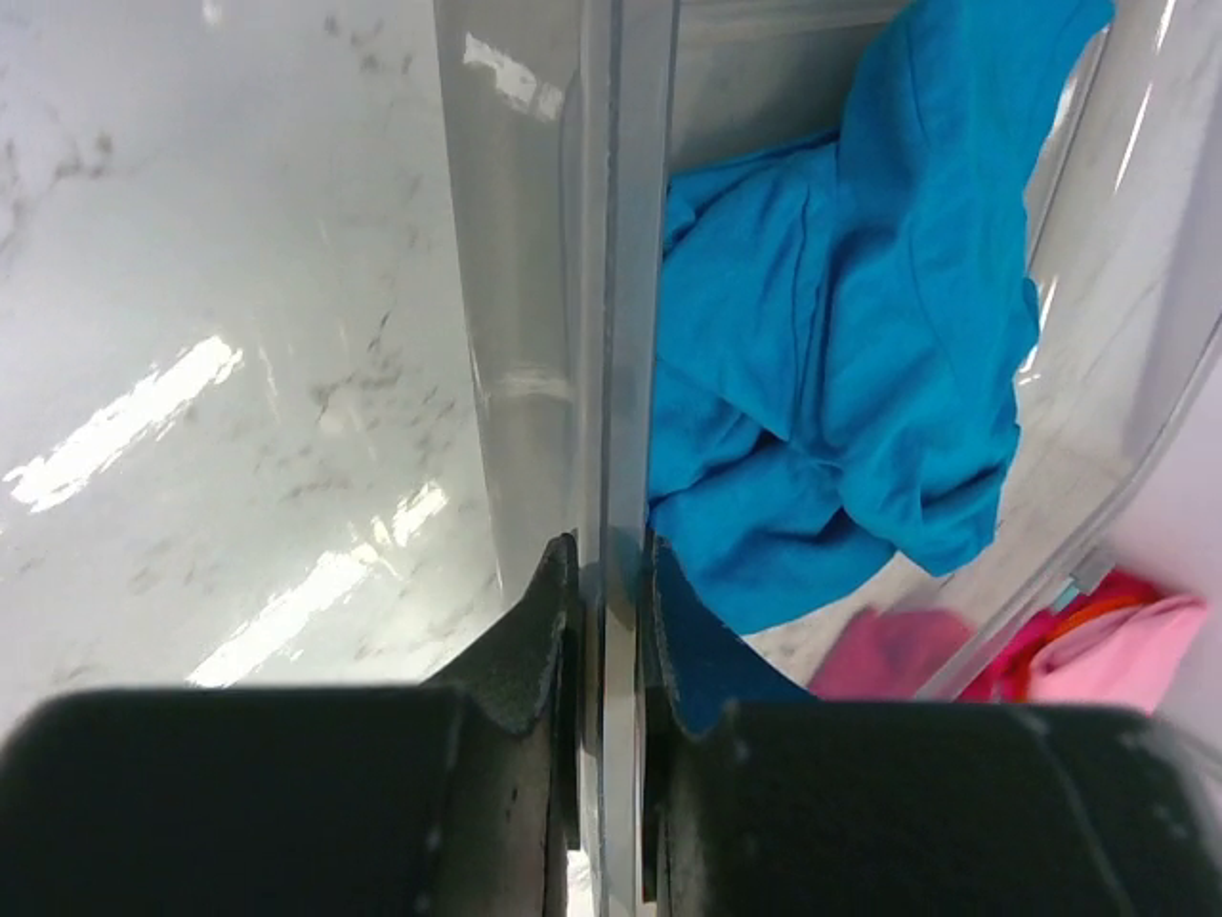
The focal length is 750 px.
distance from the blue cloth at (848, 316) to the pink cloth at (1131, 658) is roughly 73.3 cm
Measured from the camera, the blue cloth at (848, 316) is 21.9 cm away.
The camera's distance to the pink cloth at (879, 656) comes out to 51.7 cm.
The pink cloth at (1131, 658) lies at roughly 74.7 cm from the camera.
